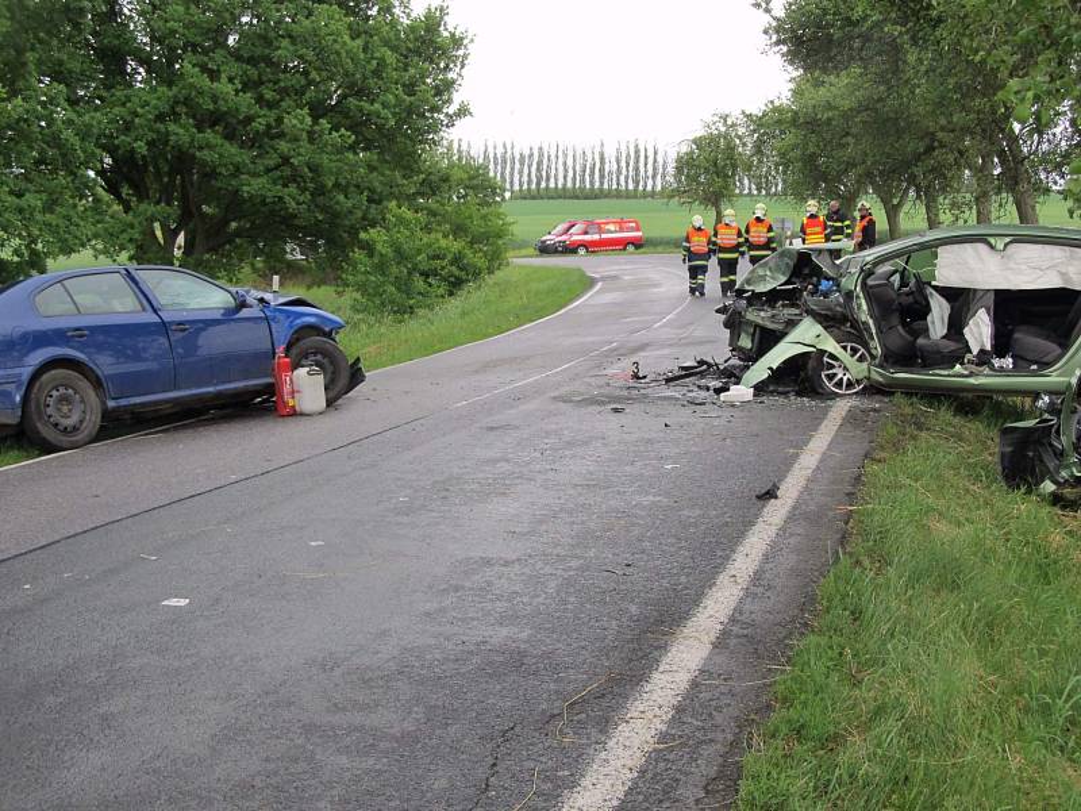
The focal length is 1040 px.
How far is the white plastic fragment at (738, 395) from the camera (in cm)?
1071.9
